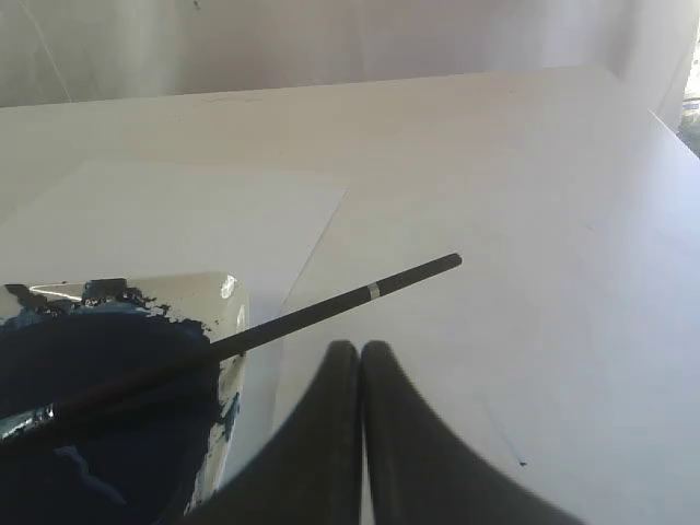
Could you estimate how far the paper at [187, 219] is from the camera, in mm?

473 mm

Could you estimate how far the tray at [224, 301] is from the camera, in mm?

360 mm

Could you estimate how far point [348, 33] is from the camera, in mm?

751 mm

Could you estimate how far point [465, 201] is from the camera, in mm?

454 mm

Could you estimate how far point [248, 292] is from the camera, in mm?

385 mm

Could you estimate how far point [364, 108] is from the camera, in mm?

637 mm

